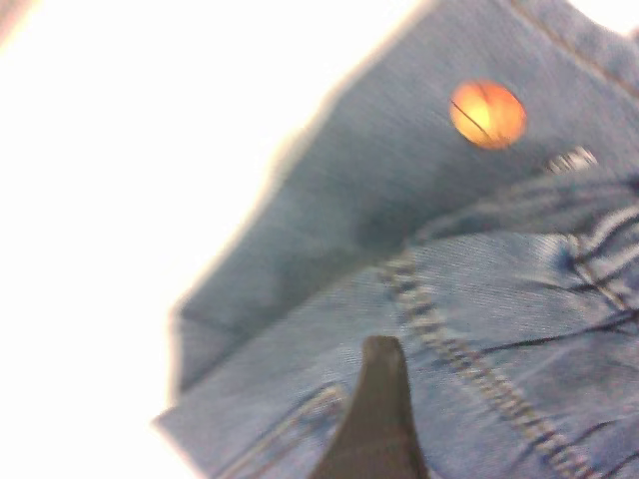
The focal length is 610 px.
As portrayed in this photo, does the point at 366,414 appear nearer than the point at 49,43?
Yes

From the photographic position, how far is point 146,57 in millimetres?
285

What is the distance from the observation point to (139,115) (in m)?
0.285

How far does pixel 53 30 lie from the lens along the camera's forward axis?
0.285m

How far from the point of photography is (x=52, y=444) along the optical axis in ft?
0.954

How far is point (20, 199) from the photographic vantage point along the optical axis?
281 mm

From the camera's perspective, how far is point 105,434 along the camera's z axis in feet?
0.953

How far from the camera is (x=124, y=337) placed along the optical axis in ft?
0.948

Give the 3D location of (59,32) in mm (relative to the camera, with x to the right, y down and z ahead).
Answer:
(-123, -99, 285)

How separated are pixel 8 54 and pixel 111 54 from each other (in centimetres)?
4.6

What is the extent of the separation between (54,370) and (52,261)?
0.051m

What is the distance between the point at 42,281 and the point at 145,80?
4.14 inches

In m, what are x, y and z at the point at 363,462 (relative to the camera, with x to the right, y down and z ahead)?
(0.005, 0.029, 0.083)

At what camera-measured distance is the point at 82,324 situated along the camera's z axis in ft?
0.947

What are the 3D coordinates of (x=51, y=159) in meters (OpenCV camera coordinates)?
(-0.127, -0.040, 0.285)

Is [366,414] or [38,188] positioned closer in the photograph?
[366,414]

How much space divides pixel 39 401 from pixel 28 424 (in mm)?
12

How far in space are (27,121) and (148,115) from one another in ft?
0.180

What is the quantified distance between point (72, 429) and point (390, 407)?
0.788 feet

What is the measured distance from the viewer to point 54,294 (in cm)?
28.8

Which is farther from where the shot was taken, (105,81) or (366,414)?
(105,81)
